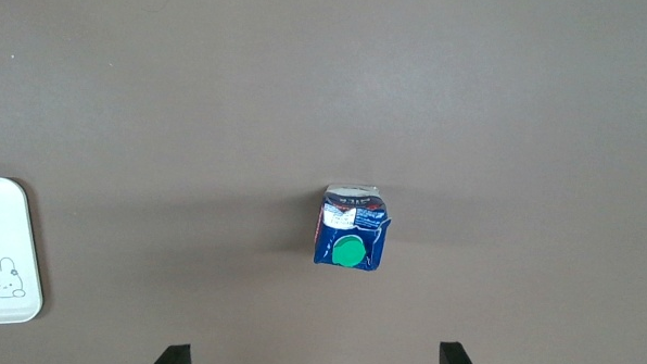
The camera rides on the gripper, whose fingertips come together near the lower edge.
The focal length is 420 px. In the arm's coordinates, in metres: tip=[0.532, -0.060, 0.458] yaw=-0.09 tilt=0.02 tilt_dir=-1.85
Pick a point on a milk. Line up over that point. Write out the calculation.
Milk: pixel (351, 231)
Going straight down, the gripper lands at: (331, 221)
Gap right in the image ≈ 0.020 m
Gap up in the image ≈ -0.011 m
Image right, in the arm's axes = (cos(yaw), sin(yaw)) = (cos(-0.09), sin(-0.09)) = (0.996, -0.090)
Image up, in the arm's axes = (-sin(yaw), cos(yaw)) = (0.090, 0.996)
Move = gap right × image right + gap up × image up = 0.020 × (0.996, -0.090) + (-0.011) × (0.090, 0.996) = (0.019, -0.013) m
Goal = tip + move = (0.532, -0.060) + (0.019, -0.013) = (0.551, -0.073) m
Distance to move = √(0.019² + (-0.013)²) = 0.023 m
Lined up already (within 0.02 m)? 0.023 ≥ 0.02, so no
